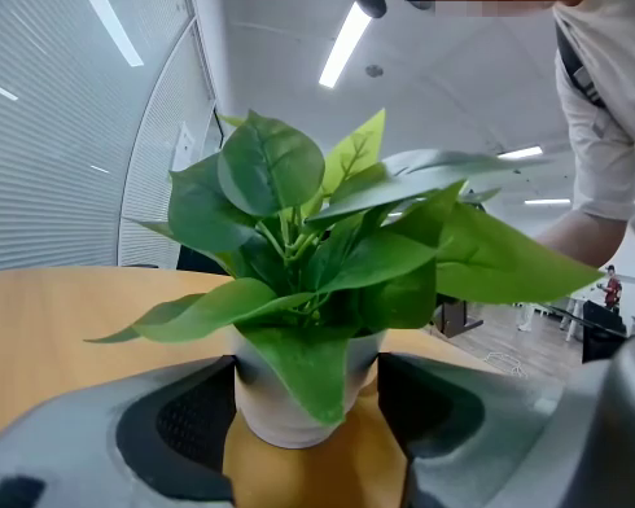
Q1. At what distance from the camera does the point at (x=144, y=209) appear (metres)? Tell me briefly.
A1. It's roughly 1.05 m from the lens.

Q2. Work out whether the point at (x=158, y=205) or the point at (x=191, y=266) is the more distant one. Tell me briefly.
A2. Looks like the point at (x=158, y=205).

Q3. Camera-to-point at (x=332, y=134) range (metres)? Tell me briefly.
A3. 3.34 m, roughly.

Q4. Distance of the point at (x=253, y=101) from the lens (metres)? Tell me briefly.
A4. 2.77 m or so.

Q5. Is it the case that the point at (x=331, y=143) lies farther from the camera than the point at (x=166, y=166)?
A5. Yes

Q6. Checking: how far is the point at (x=332, y=134) from the point at (x=158, y=205) (metres)? Tell me briefly.
A6. Close to 3.18 m.

Q7. how far away is the point at (x=144, y=209) from the point at (x=331, y=143)
[metres] Tell me briefly.
A7. 3.33 m

